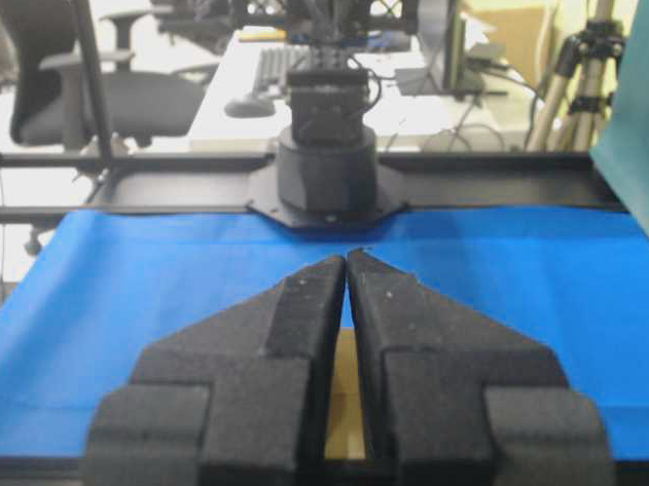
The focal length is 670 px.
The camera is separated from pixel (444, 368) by 87 mm.
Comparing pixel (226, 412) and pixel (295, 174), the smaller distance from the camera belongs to pixel (226, 412).
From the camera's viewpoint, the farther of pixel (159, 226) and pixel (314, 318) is pixel (159, 226).
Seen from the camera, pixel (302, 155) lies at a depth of 651 mm.
